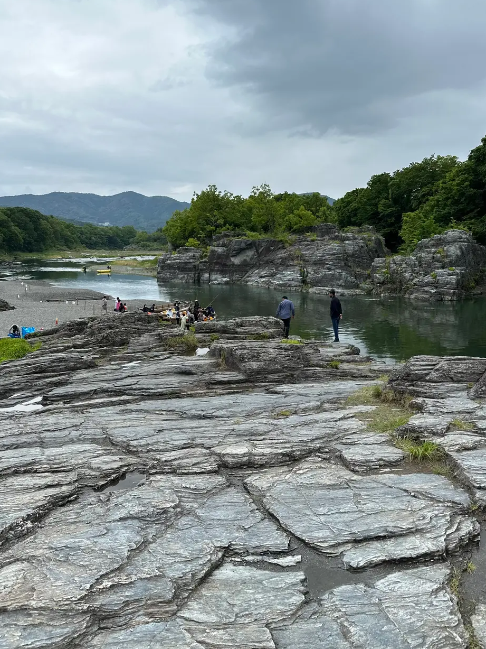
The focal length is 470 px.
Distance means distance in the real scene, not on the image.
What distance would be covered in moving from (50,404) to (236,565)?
13.9 m

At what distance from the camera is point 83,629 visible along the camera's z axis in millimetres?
6585

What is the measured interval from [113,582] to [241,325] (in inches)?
1022

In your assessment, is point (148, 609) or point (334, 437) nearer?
point (148, 609)

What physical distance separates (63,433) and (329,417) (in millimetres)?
8392

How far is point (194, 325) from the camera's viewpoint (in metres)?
31.7

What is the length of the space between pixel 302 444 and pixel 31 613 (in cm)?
775

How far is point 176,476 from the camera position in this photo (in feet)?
37.9

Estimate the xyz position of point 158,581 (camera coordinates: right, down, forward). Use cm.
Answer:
(-134, 403, 758)

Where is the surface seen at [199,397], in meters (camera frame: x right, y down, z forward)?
(-1.74, 2.92, 18.95)

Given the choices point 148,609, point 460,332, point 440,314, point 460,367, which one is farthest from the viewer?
point 440,314

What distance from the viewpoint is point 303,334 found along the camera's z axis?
48.0m

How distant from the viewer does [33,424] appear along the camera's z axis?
15.9m

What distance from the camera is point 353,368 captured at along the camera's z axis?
2414cm

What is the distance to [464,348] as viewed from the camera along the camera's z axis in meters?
42.9

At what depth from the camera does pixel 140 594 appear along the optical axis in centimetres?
728

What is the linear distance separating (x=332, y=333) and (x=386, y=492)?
132 feet

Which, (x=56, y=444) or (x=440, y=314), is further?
(x=440, y=314)

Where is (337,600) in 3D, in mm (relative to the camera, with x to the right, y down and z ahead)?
(1417, 4132, 7239)

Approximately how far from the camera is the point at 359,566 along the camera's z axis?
8028mm

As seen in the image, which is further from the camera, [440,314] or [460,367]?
[440,314]

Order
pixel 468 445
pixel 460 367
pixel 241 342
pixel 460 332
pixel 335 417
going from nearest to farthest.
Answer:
pixel 468 445
pixel 335 417
pixel 460 367
pixel 241 342
pixel 460 332

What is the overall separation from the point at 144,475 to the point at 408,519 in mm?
6231
